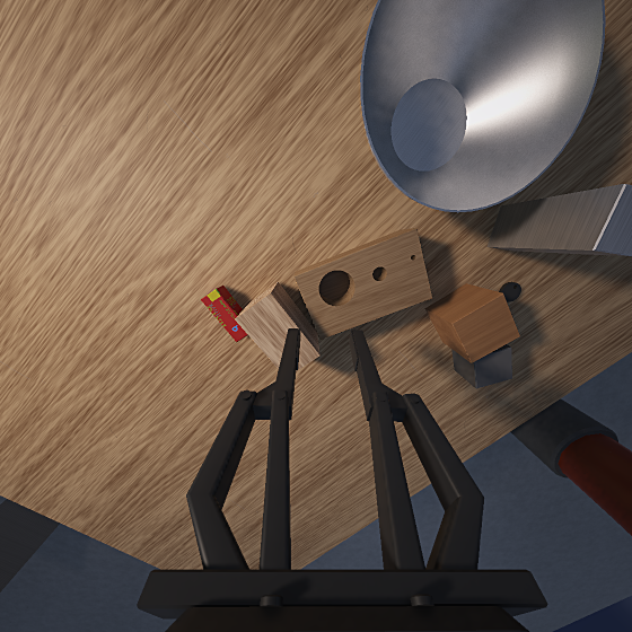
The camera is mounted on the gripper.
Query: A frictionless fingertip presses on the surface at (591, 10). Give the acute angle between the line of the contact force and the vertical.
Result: Roughly 74°
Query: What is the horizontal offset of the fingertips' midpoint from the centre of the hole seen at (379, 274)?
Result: Roughly 6 cm
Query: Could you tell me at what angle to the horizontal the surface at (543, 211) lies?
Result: Roughly 90°
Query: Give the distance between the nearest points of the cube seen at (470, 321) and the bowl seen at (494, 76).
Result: Roughly 8 cm
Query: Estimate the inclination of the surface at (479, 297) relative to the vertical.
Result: Roughly 0°
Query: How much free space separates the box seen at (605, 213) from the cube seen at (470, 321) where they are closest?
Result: Roughly 4 cm
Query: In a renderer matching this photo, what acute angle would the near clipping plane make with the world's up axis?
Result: Roughly 72°
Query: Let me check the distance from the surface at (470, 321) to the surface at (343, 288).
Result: Roughly 12 cm
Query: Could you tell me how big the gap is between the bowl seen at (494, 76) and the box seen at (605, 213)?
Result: Roughly 3 cm
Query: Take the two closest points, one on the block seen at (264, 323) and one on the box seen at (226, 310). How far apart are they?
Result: Roughly 1 cm
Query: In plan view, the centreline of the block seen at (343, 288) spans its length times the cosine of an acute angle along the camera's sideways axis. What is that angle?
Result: Roughly 21°
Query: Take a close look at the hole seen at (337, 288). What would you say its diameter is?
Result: Roughly 3 cm
